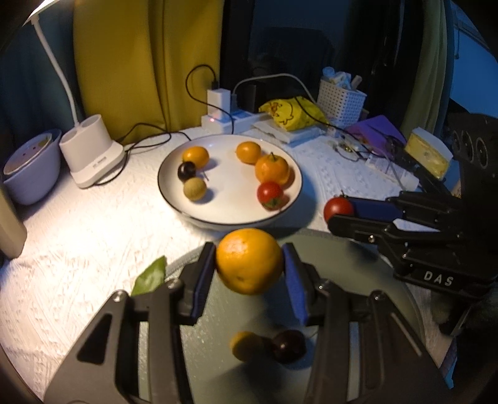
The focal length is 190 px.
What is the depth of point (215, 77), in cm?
30.2
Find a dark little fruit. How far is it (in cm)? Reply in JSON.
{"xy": [187, 168], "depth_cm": 21.9}
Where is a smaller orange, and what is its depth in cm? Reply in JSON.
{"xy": [248, 152], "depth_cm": 25.9}
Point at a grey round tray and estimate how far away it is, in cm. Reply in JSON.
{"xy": [355, 271], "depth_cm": 16.7}
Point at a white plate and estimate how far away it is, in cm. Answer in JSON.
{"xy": [229, 206], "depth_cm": 21.5}
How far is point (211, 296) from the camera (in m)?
0.144
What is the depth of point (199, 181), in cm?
20.8
